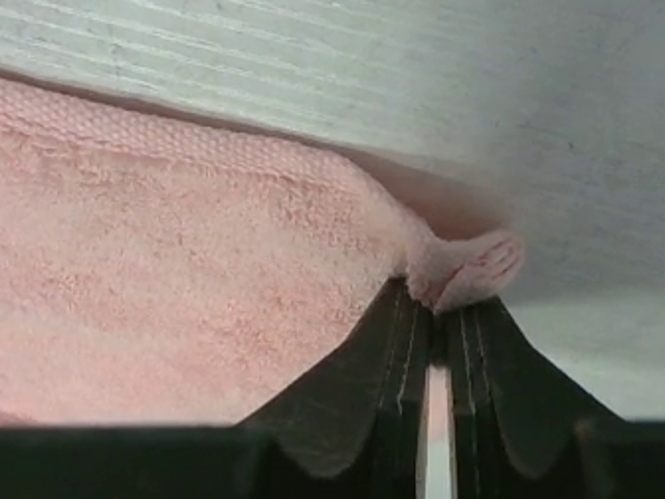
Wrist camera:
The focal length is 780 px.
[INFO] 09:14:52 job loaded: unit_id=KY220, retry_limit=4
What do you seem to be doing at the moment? I seem to be gripping a piece of cloth by its corner, perhaps to fold or move it.
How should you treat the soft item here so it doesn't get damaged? Hold it firmly, but don't yank it.
How far back from the lens is the towel at pixel (50, 250)? Answer in cm. Digits only. 14.9
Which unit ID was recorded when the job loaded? The unit ID recorded was KY220.
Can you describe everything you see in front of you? A pale pink towel with a fuzzy texture and a woven border lies on a light, whitish surface with faint streaks. Two dark gripper fingers come up from the bottom of the view and pinch the towel near its corner, bunching the fabric between them.
Which is further off, point (509, 92) or point (394, 490)? point (509, 92)
